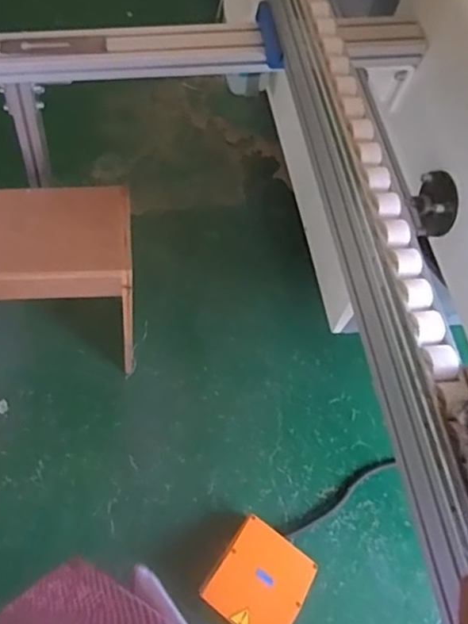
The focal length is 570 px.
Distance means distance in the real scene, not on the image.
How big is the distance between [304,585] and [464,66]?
1.023 meters

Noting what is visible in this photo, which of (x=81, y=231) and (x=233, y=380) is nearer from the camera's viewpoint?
(x=81, y=231)

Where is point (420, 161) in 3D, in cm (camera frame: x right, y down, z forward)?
(31.7, -26.9, 108.9)

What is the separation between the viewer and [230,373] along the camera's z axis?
5.100ft

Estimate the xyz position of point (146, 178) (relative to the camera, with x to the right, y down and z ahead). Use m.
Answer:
(-0.310, -0.459, 1.926)

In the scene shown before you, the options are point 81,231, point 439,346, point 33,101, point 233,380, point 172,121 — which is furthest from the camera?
point 172,121

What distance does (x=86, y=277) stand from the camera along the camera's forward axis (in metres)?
1.059

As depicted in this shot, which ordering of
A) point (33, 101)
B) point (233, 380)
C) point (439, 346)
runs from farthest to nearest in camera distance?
point (233, 380)
point (33, 101)
point (439, 346)

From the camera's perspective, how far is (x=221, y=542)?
54.25 inches

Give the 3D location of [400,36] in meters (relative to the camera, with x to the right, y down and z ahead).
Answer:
(0.283, -0.488, 1.072)

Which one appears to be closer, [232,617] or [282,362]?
[232,617]

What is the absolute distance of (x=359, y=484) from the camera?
4.770 feet

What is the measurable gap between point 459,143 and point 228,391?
80.9 centimetres

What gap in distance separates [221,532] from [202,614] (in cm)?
18.0

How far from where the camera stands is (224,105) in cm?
203.2

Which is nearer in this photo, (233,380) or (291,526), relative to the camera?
(291,526)

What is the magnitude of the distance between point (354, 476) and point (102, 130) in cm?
127.0

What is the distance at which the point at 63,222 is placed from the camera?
1.114 m

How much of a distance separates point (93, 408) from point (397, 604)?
826mm

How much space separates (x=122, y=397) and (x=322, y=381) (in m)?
0.521

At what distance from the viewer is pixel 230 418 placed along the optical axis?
1490 millimetres

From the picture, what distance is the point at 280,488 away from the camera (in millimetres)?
1427

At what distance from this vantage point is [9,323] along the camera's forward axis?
143.6 cm
